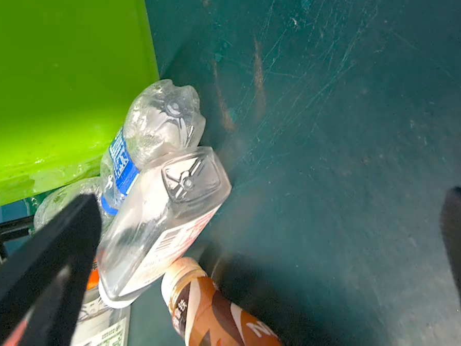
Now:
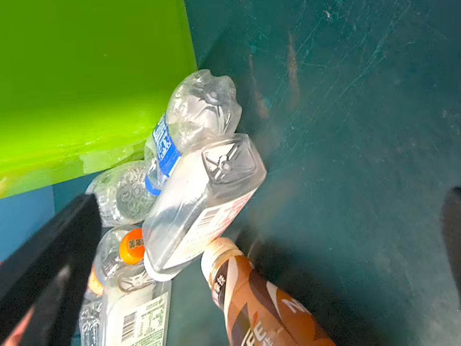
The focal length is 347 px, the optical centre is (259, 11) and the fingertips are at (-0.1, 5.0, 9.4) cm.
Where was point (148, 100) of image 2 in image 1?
[104, 114]
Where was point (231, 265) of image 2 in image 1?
[194, 288]
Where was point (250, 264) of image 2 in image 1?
[214, 285]
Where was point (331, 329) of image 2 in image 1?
out of view
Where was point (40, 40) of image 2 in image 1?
out of view
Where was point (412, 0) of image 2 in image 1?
[379, 8]
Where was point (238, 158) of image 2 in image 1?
[201, 174]
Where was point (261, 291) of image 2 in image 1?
[225, 315]
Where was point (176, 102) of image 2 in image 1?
[134, 115]
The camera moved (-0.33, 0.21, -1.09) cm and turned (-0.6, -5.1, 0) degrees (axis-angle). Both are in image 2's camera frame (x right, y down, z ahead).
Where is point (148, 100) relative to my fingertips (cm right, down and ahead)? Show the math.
Same point in image 1: (104, 114)
Lens distortion: small
Corrected for the turn = (104, 114) rotated by (0.6, 5.1, 0) degrees = (140, 107)
Parallax in x = 140 - 148 = -8 px, too small to triangulate
Estimated depth ≈ 32.6 cm
Right of the camera ≈ -10.4 cm
Down from the camera ≈ 7.8 cm
From the fingertips = (right, down, depth) - fingertips = (-10.4, 7.8, 32.6) - (-0.1, 5.0, 9.4) = (-10.3, 2.8, 23.2) cm
Between the fingers? no
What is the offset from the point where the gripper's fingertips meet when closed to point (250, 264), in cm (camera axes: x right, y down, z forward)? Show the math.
Same point in image 1: (214, 285)
Lens distortion: small
Corrected for the turn = (214, 285) rotated by (0.6, 5.1, 0) degrees = (245, 277)
Parallax in y = 277 - 264 = 13 px
Pixels from centre = 277 - 11 = 266 px
Depth = (focal length × move down - pixels from centre × move ahead) / parallax = (347 × 0.21 - 266 × (-1.09)) / 13 = (72.87 - (-289.94)) / 13 = 362.81 / 13 = 27.9 cm
Right of the camera ≈ -0.7 cm
Down from the camera ≈ 19.1 cm
From the fingertips = (right, down, depth) - fingertips = (-0.7, 19.1, 27.9) - (-0.1, 5.0, 9.4) = (-0.6, 14.1, 18.5) cm
Between the fingers? no
